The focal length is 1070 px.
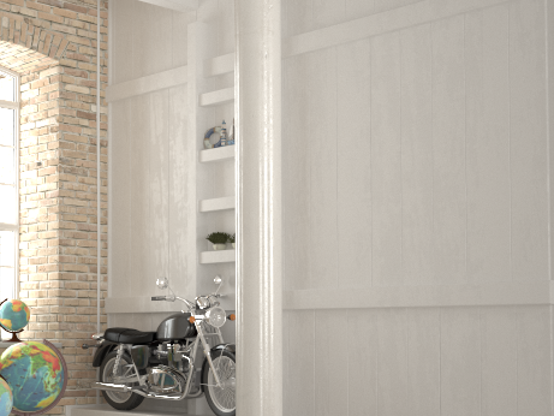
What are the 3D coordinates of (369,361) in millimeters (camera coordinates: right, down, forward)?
(742, 1263, 9212)

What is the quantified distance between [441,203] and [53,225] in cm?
392

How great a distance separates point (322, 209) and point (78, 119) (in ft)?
9.68

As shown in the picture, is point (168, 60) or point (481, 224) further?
point (168, 60)

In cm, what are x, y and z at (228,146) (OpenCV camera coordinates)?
(-44, -57, 1019)

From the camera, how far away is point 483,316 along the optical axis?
340 inches

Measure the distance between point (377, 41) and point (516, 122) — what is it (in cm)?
142

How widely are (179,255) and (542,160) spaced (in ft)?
11.8

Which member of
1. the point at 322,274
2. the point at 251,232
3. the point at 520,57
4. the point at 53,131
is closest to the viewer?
the point at 251,232

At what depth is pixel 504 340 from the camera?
336 inches

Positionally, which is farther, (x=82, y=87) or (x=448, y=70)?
(x=82, y=87)

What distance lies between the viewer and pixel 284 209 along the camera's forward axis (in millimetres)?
9898

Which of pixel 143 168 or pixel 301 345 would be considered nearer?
pixel 301 345

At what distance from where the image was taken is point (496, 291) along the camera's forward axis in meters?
8.53

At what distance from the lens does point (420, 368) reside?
29.3 ft

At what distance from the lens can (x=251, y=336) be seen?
5663 mm

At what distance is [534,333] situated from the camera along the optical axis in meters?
8.40

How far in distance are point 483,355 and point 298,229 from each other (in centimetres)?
199

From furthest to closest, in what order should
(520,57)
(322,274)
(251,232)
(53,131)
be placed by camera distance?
(53,131) → (322,274) → (520,57) → (251,232)

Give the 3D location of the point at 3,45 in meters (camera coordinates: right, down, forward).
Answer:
(-2.67, -1.65, 10.54)

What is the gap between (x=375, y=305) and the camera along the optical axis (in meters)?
9.14

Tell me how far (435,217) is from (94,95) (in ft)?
13.3

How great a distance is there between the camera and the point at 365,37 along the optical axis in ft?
31.2
